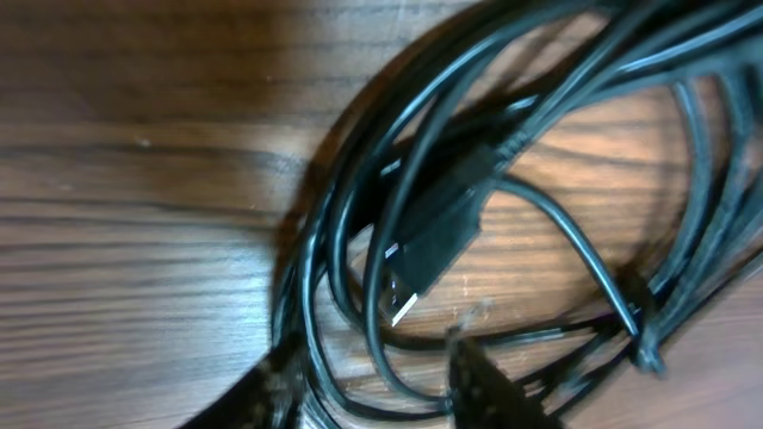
(1) In end-effector terms, how much left/right and up/down until the tool tip points at the black USB plug at 435,240?
(A) right: 1 inch, then down: 1 inch (B) right: 1 inch, then up: 1 inch
Solution: B
